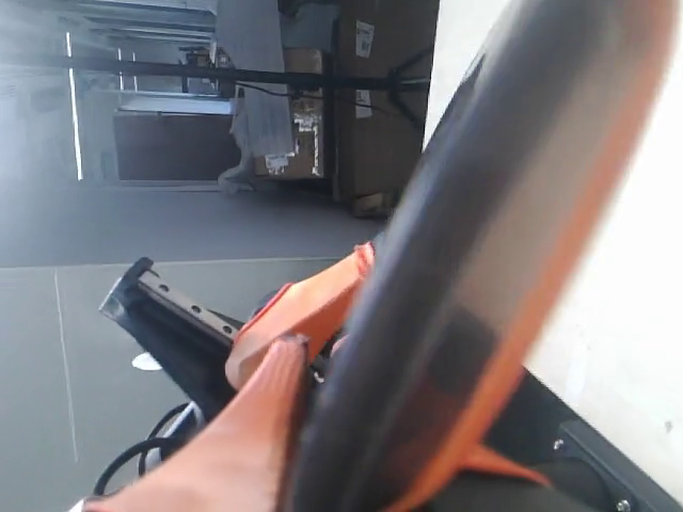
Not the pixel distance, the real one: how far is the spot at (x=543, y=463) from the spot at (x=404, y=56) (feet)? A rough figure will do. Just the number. 5
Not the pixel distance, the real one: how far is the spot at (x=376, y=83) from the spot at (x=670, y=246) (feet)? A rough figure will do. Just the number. 4
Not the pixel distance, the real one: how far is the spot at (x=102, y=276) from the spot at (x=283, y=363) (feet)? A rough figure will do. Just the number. 5
